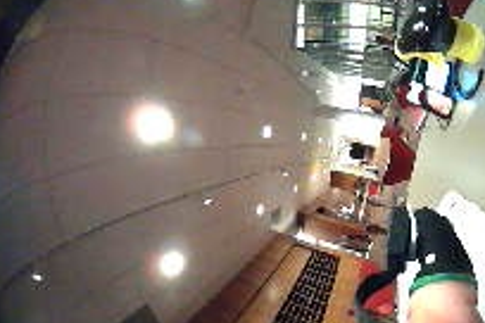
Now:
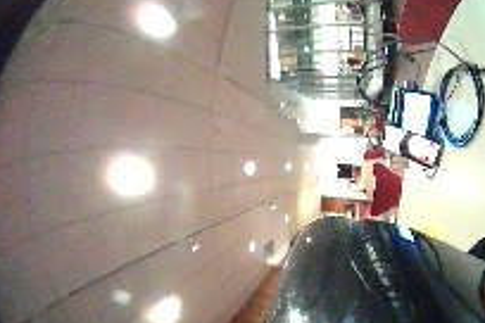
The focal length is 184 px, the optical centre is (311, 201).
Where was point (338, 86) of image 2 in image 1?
[363, 63]
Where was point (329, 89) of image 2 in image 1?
[353, 64]
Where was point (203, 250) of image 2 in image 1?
[213, 206]
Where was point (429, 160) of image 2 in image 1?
[443, 109]
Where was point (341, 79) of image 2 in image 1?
[366, 57]
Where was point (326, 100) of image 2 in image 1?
[349, 76]
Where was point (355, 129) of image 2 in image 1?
[374, 109]
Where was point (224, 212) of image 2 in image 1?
[237, 172]
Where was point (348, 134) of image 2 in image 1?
[366, 112]
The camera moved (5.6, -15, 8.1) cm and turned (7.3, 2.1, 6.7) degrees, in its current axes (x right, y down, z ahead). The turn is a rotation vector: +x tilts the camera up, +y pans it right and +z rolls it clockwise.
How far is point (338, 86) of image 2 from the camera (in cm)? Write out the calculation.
In image 1: (363, 63)
Lens distortion: too large to triangulate
Depth ≈ 476.5 cm
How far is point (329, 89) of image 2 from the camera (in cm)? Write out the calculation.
In image 1: (353, 64)
Lens distortion: too large to triangulate
Depth ≈ 487.3 cm
